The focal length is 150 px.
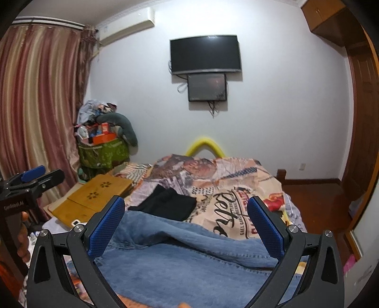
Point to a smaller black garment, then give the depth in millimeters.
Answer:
(166,205), 662 millimeters

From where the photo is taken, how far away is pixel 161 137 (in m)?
1.724

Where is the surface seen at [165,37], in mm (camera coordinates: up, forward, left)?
(1412, 1285, 230)

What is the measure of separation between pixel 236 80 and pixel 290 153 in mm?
1034

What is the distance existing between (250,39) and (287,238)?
178.5 centimetres

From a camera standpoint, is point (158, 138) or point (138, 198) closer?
point (138, 198)

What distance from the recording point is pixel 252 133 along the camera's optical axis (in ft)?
4.767

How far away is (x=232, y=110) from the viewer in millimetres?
1425

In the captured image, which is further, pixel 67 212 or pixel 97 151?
pixel 97 151

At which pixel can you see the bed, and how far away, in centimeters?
[237,180], 72.0 centimeters

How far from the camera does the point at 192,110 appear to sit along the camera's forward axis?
1.538 meters

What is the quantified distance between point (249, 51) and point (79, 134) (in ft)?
7.368

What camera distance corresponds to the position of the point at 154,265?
0.904 ft

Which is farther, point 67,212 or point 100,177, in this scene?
point 100,177

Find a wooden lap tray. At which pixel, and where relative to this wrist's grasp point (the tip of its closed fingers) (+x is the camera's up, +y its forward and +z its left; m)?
(95, 196), offset (-0.196, 0.595, 0.531)

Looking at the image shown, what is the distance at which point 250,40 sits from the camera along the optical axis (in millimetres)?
1085

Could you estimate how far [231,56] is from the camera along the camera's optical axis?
1.171 metres

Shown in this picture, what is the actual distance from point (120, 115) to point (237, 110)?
132.9 centimetres

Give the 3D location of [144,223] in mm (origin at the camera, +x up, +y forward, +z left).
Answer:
(-214, 431, 133)

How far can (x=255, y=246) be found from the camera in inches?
12.20

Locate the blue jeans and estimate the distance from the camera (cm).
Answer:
[180, 261], 29.4 cm
